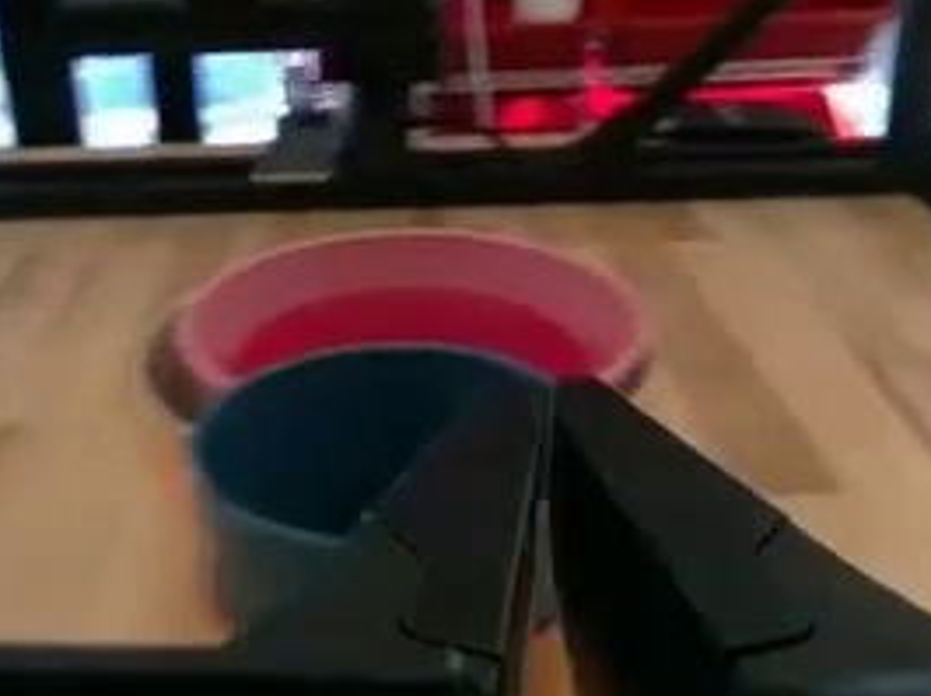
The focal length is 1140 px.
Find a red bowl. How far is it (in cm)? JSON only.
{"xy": [453, 288], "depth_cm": 43.8}
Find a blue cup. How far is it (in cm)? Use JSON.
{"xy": [313, 438], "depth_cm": 25.0}
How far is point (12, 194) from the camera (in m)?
0.764
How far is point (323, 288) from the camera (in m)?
0.433
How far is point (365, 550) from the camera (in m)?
0.071
